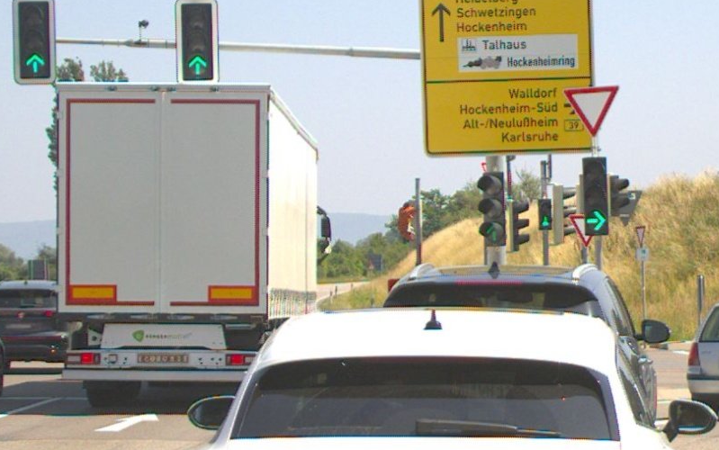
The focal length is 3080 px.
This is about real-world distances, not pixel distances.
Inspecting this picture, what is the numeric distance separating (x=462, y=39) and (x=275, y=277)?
11.4 m

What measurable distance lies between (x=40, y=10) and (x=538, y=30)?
300 inches

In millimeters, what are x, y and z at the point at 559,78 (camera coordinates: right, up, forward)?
(3076, 2236, 47420)

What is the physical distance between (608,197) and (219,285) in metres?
12.2

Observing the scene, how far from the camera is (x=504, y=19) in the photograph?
1868 inches

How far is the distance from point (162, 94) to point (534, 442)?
28108 mm

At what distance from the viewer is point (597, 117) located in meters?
47.4

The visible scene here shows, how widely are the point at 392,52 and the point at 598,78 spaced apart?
3191 mm

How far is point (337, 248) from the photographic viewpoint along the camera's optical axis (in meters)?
37.7

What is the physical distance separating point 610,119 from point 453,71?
3411 mm

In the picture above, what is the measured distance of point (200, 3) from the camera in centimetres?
4733

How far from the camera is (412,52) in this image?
4776 cm

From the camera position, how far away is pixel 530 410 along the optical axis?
9.57m

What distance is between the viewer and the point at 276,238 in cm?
3682

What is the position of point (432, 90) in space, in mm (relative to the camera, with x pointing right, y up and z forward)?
(1124, 2042, 47362)

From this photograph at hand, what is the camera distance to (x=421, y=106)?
47.4 meters

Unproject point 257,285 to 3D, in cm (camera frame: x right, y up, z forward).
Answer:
(-122, -73, 3709)

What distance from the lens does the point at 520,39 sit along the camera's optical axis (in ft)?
156
